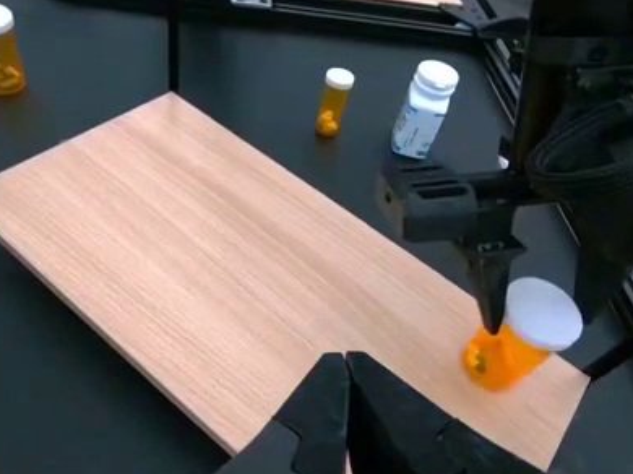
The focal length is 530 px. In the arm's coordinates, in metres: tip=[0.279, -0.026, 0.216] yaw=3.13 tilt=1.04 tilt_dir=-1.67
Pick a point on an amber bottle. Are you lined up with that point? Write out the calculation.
Amber bottle: pixel (508, 348)
Spot straight below the gripper: below the picture
Offset right in the picture ≈ 0.131 m
Offset up in the picture ≈ 0.102 m
Picture right, in the arm's axes = (cos(yaw), sin(yaw)) = (cos(3.13), sin(3.13)) = (-1.000, 0.012)
Picture up, in the arm's axes = (-sin(yaw), cos(yaw)) = (-0.012, -1.000)
Move = offset right * picture right + offset up * picture up = 0.131 * (-1.000, 0.012) + 0.102 * (-0.012, -1.000) = (-0.132, -0.100) m
Goal = tip + move = (0.279, -0.026) + (-0.132, -0.100) = (0.147, -0.126) m
Length of the move = sqrt((-0.132)^2 + (-0.100)^2) = 0.166 m
Lined up (within 0.02 m)? 0.166 >= 0.02, so no
